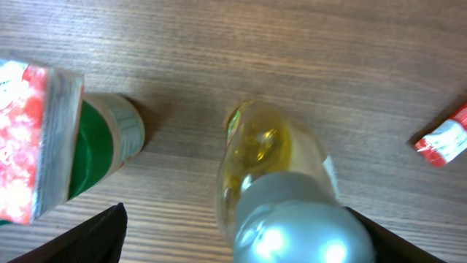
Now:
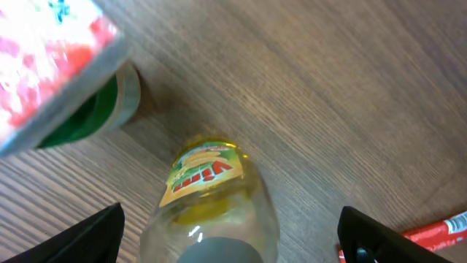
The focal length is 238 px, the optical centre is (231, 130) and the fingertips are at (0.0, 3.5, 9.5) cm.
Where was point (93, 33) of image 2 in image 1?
[28, 83]
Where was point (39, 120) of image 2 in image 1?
[46, 173]
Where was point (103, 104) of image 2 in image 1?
[97, 138]
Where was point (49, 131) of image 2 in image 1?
[68, 178]
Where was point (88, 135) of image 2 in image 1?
[109, 170]
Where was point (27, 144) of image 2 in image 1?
[54, 197]
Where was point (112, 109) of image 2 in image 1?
[111, 138]
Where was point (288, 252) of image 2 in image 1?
[358, 174]
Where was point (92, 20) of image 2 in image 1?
[20, 73]
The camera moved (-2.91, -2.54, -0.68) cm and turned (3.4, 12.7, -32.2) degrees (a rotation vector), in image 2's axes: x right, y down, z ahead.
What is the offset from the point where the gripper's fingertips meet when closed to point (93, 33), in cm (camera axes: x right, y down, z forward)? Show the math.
In image 1: (28, 83)
Lens distortion: small
Corrected for the turn = (28, 83) rotated by (-3.4, -12.7, 32.2) degrees = (-4, -49)
Parallax in x = -4 - 93 = -97 px
Pixels from centre = -4 - 231 = -235 px
Depth = (focal length * move right - pixels from centre * move ahead) / parallax = (238 * (-2.91) - (-235) * (-0.68)) / (-97) = (-692.58 - 159.8) / (-97) = -852.38 / (-97) = 8.8 cm
Right of the camera = (x - centre x) * depth / focal length = (93 - 231) * 8.8 / 238 = -5.1 cm
Down from the camera = (y - centre y) * depth / focal length = (33 - 130) * 8.8 / 238 = -3.6 cm
Offset = (right, down, depth) - fingertips = (-5.1, -3.6, 8.8) - (0.0, 3.5, 9.5) = (-5.1, -7.1, -0.7) cm
Between the fingers? no
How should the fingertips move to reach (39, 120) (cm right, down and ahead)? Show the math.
In image 1: (46, 173)
Lens distortion: small
Corrected for the turn = (46, 173) rotated by (-3.4, -12.7, 32.2) degrees = (-53, 51)
Parallax in x = -53 - 39 = -92 px
Pixels from centre = -53 - 231 = -284 px
Depth = (focal length * move right - pixels from centre * move ahead) / parallax = (238 * (-2.91) - (-284) * (-0.68)) / (-92) = (-692.58 - 193.12) / (-92) = -885.7 / (-92) = 9.6 cm
Right of the camera = (x - centre x) * depth / focal length = (39 - 231) * 9.6 / 238 = -7.7 cm
Down from the camera = (y - centre y) * depth / focal length = (120 - 130) * 9.6 / 238 = -0.4 cm
Offset = (right, down, depth) - fingertips = (-7.7, -0.4, 9.6) - (0.0, 3.5, 9.5) = (-7.7, -3.9, 0.1) cm
Between the fingers? no
